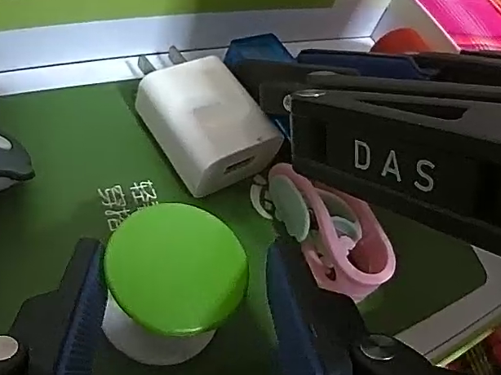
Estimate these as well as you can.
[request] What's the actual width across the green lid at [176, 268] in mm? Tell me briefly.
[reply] Side to side, the width of the green lid at [176, 268] is about 32 millimetres.
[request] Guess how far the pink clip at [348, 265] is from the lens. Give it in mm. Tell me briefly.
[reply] The z-distance from the camera to the pink clip at [348, 265] is 132 millimetres.
